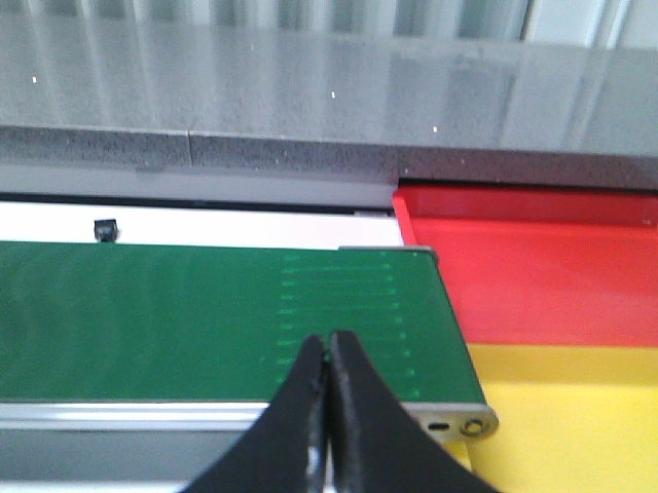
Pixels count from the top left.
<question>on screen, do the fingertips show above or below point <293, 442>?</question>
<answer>The fingertips appear above point <293, 442> in the camera image.</answer>
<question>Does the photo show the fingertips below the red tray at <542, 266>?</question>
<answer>Yes.</answer>
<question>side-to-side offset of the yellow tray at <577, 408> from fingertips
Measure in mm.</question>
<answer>It's 172 mm to the right.</answer>
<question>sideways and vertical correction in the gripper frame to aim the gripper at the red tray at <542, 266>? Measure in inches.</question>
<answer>Move the gripper 8.2 in to the right and 5.4 in down.</answer>
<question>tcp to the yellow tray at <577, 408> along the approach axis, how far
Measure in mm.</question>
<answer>Close to 197 mm.</answer>
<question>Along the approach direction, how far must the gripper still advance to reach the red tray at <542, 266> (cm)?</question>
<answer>Around 36.7 cm forward.</answer>
